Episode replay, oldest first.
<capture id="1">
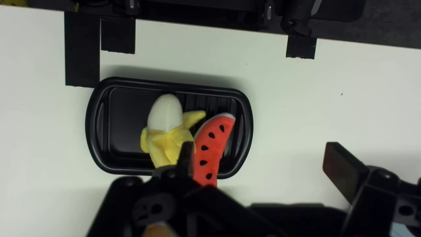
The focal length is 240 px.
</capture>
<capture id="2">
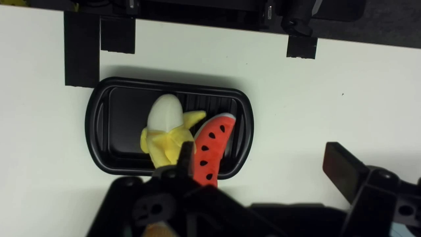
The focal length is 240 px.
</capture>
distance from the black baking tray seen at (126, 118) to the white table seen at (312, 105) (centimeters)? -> Straight line: 31.4 centimetres.
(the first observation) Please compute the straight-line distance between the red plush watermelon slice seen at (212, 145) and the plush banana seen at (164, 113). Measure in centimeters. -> Close to 8.4 centimetres.
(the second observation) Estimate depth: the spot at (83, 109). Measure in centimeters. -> About 37.8 centimetres from the camera.
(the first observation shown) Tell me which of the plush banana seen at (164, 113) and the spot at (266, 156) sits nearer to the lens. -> The plush banana seen at (164, 113) is the nearer one.
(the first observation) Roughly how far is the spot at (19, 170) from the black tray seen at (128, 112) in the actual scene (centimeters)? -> Just about 20.1 centimetres.
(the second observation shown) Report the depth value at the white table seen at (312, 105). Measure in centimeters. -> Maybe 41.9 centimetres.
